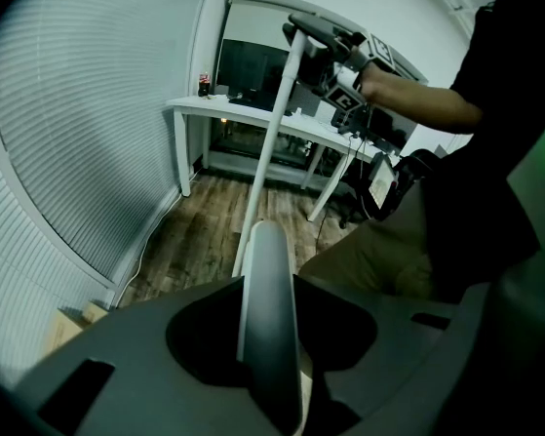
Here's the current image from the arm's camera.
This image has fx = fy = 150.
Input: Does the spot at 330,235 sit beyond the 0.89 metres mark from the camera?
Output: yes
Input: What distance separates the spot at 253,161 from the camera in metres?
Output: 1.59 metres
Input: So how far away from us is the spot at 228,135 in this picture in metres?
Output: 1.96 metres
